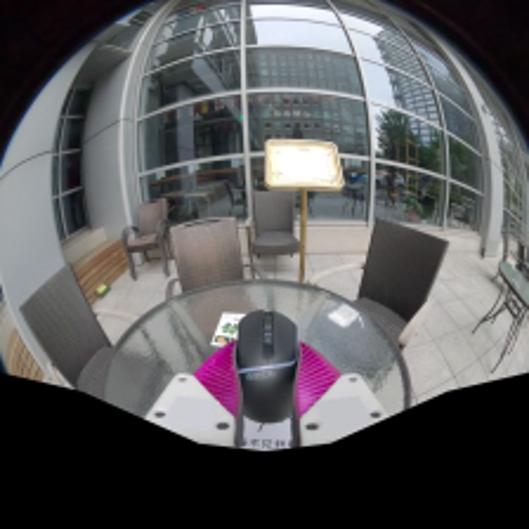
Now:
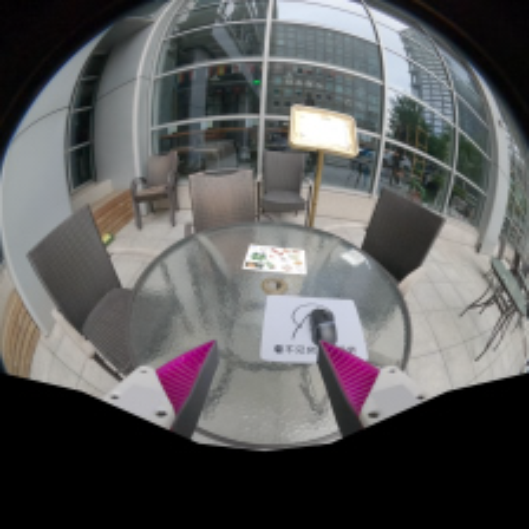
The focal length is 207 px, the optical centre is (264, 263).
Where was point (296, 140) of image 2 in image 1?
[273, 180]
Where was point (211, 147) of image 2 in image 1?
[202, 191]
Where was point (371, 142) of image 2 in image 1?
[362, 167]
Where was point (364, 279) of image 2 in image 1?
[357, 342]
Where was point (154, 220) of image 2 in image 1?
[149, 270]
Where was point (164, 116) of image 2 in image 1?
[152, 161]
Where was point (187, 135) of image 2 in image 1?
[178, 179]
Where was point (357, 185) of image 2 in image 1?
[353, 213]
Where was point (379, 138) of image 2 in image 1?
[368, 160]
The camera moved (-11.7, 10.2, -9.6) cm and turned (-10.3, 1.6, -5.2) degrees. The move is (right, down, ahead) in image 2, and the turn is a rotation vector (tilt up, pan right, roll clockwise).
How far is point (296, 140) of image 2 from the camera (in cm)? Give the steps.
Same point in image 1: (273, 180)
Lens distortion: too large to triangulate
Depth: about 104.8 cm
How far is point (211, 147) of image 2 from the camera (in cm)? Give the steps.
Same point in image 1: (202, 191)
Lens distortion: too large to triangulate
Depth: about 278.9 cm
